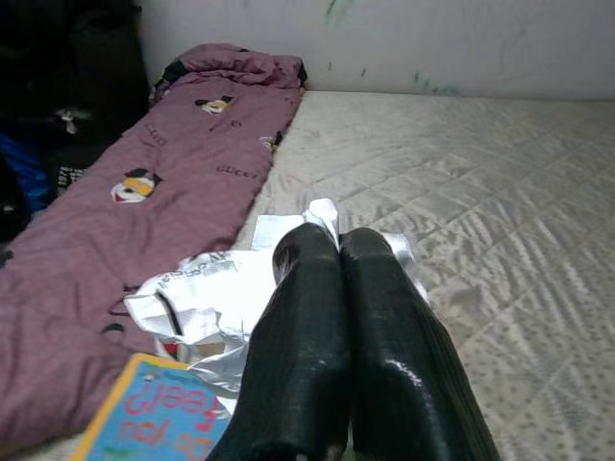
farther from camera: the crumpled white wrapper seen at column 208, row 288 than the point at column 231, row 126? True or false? false
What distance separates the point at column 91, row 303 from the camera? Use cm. 57.0 cm
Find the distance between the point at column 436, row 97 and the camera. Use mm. 1321 mm
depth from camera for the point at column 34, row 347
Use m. 0.468 m
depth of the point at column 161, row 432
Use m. 0.434 m
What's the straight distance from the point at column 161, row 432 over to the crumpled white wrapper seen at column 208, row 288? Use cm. 40.1 cm
